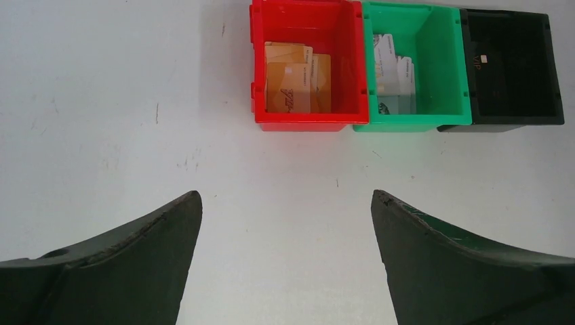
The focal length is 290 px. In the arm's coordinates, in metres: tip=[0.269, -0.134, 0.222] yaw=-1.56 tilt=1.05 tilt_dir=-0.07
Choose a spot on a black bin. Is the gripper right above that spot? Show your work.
Black bin: at (508, 44)
Where the gripper would land: (262, 207)
Offset right in the image ≈ 0.328 m
Offset up in the image ≈ 0.219 m
Image right, in the arm's axes = (cos(yaw), sin(yaw)) = (cos(-1.56), sin(-1.56)) = (0.011, -1.000)
Image up, in the arm's axes = (-sin(yaw), cos(yaw)) = (1.000, 0.011)
Move = offset right * image right + offset up * image up = 0.328 * (0.011, -1.000) + 0.219 * (1.000, 0.011) = (0.223, -0.326) m
New position = tip + move = (0.269, -0.134) + (0.223, -0.326) = (0.492, -0.460) m
Length of the move = sqrt(0.223^2 + (-0.326)^2) = 0.395 m
Lined up (within 0.02 m)? 0.395 >= 0.02, so no
